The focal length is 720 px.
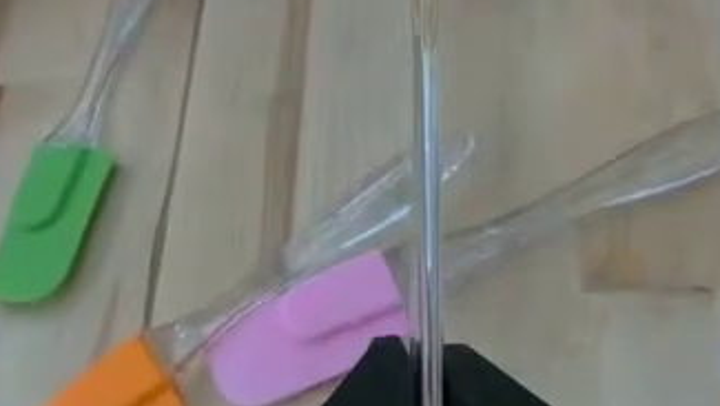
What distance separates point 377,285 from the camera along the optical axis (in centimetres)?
21.3

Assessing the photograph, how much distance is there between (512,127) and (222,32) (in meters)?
0.119

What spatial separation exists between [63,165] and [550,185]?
0.541ft

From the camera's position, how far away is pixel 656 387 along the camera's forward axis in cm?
18.7

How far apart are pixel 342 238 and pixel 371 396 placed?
142 mm

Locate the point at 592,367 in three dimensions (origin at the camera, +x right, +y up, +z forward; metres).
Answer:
(0.063, -0.045, 0.193)

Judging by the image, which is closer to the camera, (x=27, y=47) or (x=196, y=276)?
(x=196, y=276)

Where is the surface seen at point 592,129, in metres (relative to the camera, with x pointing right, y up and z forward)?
(0.074, 0.023, 0.230)

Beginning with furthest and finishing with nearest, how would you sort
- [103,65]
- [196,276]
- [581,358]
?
[103,65] → [196,276] → [581,358]

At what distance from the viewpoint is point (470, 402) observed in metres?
0.082

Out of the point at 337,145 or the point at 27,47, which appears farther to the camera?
the point at 27,47

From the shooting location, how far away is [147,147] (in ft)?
0.846

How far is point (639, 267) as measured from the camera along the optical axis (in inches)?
8.06

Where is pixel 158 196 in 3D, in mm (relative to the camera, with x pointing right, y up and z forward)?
(-69, 2, 246)

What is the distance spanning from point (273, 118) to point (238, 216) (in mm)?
39

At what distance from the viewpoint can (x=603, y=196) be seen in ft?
0.714

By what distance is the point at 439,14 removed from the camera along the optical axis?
264mm

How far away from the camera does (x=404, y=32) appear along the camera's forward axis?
10.36 inches

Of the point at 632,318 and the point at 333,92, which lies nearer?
the point at 632,318

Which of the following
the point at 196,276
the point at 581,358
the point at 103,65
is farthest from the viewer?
the point at 103,65

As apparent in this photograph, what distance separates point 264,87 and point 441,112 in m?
0.065

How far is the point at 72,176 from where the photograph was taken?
24.7 cm

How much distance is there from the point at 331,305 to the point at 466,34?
11.1cm
